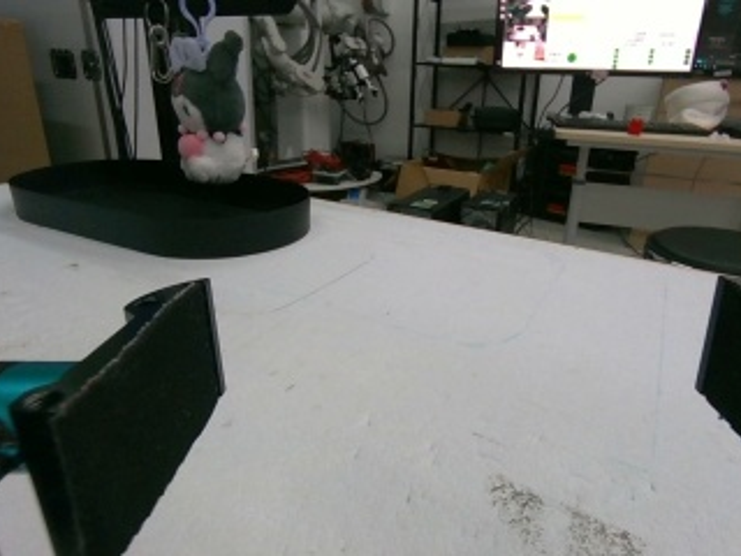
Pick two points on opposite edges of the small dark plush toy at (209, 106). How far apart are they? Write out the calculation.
Physical size ≈ 10.1 cm
Endpoints: (206, 58), (216, 181)
Apparent size = √((216 − 206)² + (181 − 58)²) = 123 px
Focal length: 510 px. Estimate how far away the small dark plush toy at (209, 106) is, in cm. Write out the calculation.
Depth = focal length × physical size ÷ apparent size = 510 × 10.1 ÷ 123 = 41.9 cm
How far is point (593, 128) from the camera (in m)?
1.413
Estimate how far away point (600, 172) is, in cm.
261.4
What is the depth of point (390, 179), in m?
3.197
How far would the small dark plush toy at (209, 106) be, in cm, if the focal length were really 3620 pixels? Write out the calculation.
Depth = focal length × physical size ÷ apparent size = 3620 × 10.1 ÷ 123 = 297.3 cm
